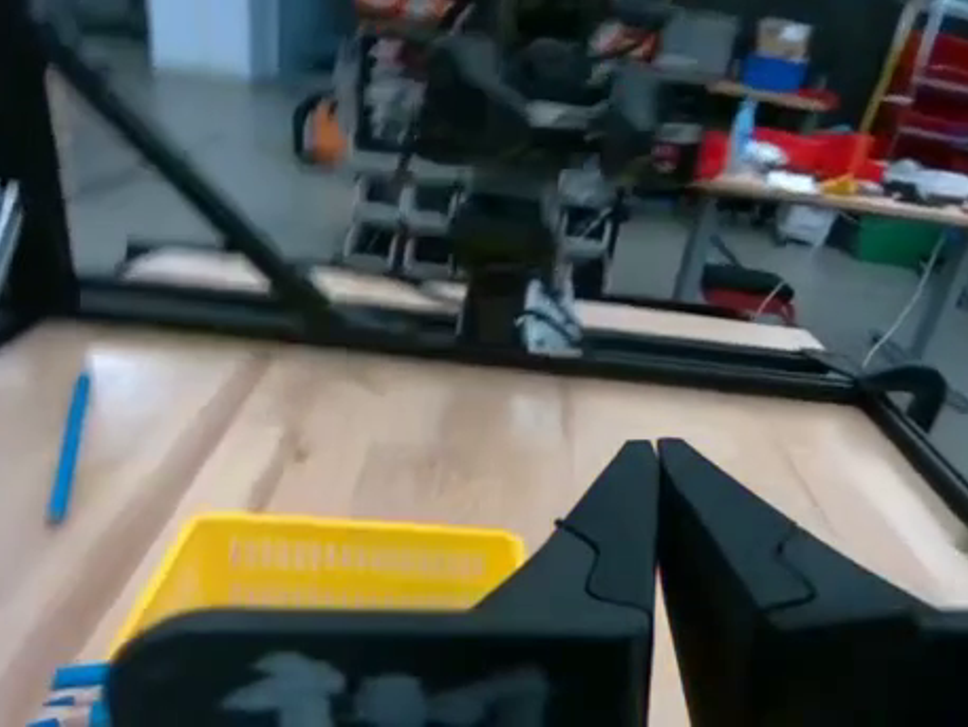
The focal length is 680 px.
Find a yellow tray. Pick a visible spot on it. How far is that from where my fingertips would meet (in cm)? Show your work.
Where the fingertips would meet: pixel (653, 466), depth ≈ 10.9 cm
Yellow tray: pixel (248, 558), depth ≈ 31.6 cm
Forward = object depth - fingertip depth = 31.6 - 10.9 = 20.7 cm
Right of the fingertips ≈ -16.9 cm
Down from the fingertips ≈ 7.9 cm
Straight-line distance = sqrt(forward^2 + right^2 + down^2) = sqrt(20.7^2 + (-16.9)^2 + 7.9^2) = 27.9 cm
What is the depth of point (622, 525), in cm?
7.3
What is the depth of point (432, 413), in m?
0.521
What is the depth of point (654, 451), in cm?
9.9
